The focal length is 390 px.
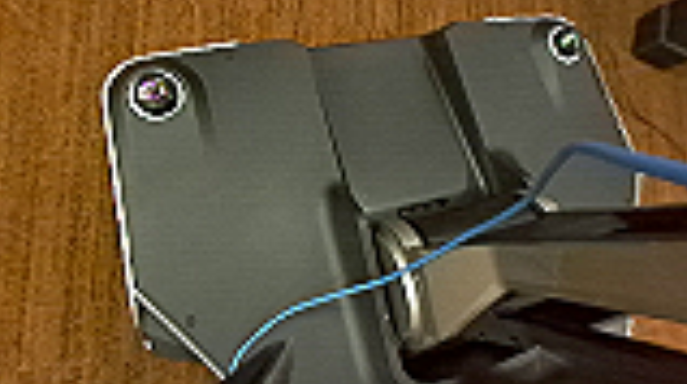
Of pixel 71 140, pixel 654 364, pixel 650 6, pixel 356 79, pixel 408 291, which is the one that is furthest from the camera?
pixel 650 6

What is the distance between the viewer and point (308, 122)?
44.5 cm

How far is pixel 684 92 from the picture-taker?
94.4 cm

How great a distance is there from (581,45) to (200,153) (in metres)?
0.539

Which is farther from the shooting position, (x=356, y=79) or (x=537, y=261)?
(x=356, y=79)

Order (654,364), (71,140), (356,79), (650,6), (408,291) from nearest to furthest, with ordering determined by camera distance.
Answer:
(654,364)
(408,291)
(356,79)
(71,140)
(650,6)

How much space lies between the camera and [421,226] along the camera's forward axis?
1.193 ft

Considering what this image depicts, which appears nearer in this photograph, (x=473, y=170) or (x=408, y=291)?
(x=408, y=291)

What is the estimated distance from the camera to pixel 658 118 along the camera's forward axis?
0.942 m

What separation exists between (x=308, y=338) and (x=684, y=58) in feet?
3.676

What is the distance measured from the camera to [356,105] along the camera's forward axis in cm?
50.0

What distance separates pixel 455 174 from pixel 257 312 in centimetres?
29.2

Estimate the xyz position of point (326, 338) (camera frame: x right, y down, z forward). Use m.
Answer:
(-0.017, 0.145, 0.386)

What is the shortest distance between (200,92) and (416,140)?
26.4 cm

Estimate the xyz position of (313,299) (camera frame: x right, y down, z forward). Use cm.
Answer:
(-2.9, 10.5, 38.1)

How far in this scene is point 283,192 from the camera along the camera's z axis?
42.0cm

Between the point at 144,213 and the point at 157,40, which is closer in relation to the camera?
the point at 144,213

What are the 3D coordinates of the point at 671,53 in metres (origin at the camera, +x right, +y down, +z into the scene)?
(0.787, -0.332, 0.921)

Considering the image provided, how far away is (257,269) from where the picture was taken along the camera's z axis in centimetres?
39.6

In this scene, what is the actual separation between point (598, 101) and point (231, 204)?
1.717ft

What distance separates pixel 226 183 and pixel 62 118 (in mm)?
434

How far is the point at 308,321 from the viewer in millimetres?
387

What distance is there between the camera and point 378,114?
19.80 inches
